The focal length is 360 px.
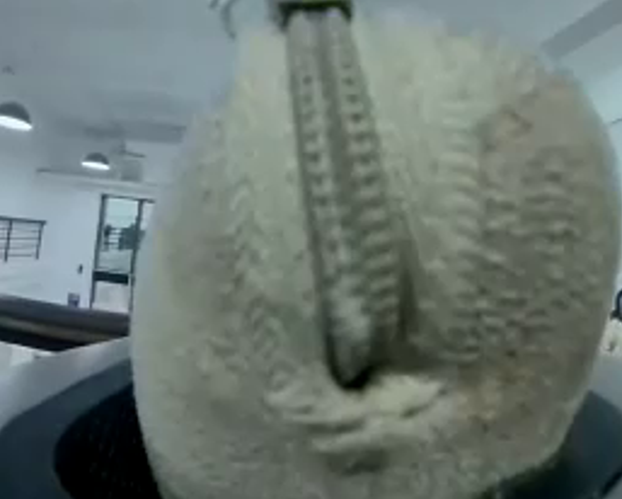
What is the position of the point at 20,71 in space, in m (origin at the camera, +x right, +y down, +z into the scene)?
(-3.770, -2.049, 3.588)

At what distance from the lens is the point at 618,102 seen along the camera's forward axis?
266.9 cm

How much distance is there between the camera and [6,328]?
54.3 cm

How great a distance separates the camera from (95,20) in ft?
9.79

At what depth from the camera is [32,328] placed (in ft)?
1.82

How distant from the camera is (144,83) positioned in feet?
14.09

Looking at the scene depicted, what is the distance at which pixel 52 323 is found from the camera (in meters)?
0.56

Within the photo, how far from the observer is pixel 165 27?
3223 millimetres

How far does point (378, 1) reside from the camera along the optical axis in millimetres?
2885

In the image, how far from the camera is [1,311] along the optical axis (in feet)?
1.79
